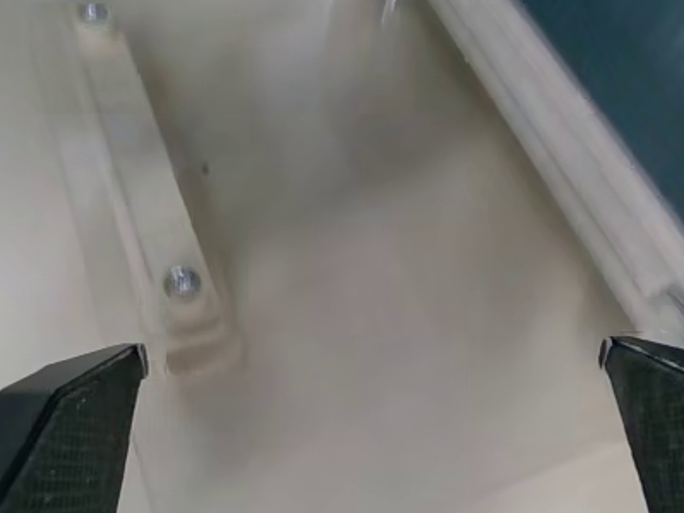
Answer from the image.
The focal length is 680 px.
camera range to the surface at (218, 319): 184 mm
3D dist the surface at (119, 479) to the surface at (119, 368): 15 mm
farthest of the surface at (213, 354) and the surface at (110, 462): the surface at (213, 354)
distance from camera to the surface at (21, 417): 70 mm
